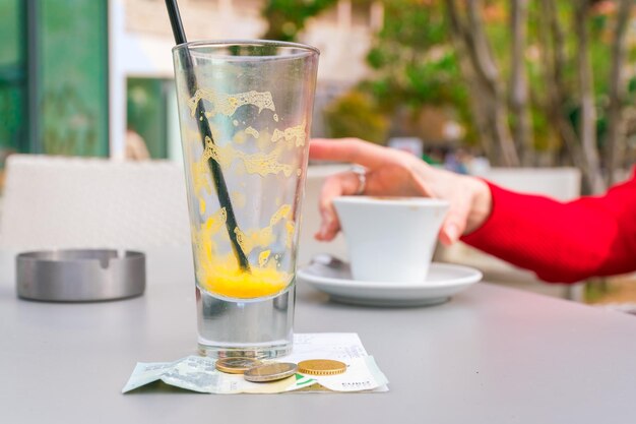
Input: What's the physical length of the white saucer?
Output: Approx. 12 centimeters
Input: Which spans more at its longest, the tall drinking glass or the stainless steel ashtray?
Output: The tall drinking glass
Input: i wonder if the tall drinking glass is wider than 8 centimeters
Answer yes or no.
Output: No
